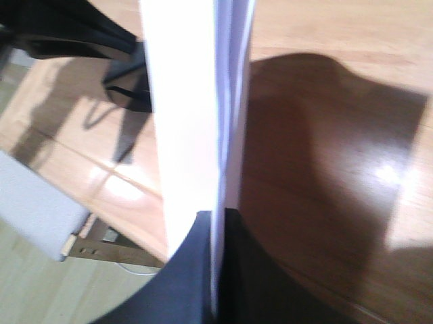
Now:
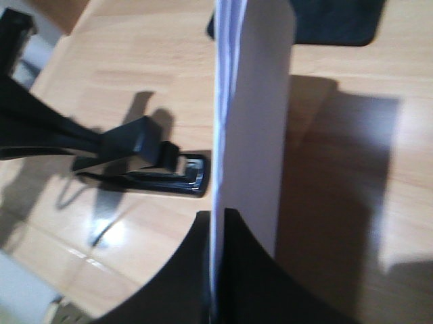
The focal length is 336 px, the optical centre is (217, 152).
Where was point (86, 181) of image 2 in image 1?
[115, 100]
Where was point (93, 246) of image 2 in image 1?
[118, 161]
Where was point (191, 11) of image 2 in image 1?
out of view
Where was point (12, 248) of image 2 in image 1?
[39, 165]
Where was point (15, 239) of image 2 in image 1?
[42, 157]
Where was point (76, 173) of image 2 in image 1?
[106, 87]
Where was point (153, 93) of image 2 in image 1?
hidden
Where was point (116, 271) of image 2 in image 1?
[140, 185]
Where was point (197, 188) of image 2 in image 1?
hidden
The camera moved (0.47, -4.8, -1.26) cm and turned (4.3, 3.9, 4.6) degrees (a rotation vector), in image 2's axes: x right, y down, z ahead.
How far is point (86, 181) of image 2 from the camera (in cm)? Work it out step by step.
Same point in image 1: (115, 100)
Lens distortion: small
Corrected for the turn = (115, 100) rotated by (-4.3, -3.9, -4.6) degrees = (87, 134)
Disparity in y = 134 − 181 = -47 px
Pixels from centre = 134 − 152 = -18 px
Depth = (focal length × move down − pixels from centre × move ahead) / disparity = (336 × (-4.8) − (-18) × (-1.26)) / (-47) = (-1612.8 − 22.68) / (-47) = -1635.48 / (-47) = 34.8 cm
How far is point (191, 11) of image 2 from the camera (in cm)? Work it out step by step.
Same point in image 1: out of view, so can't triangulate
Depth ≈ 42.6 cm
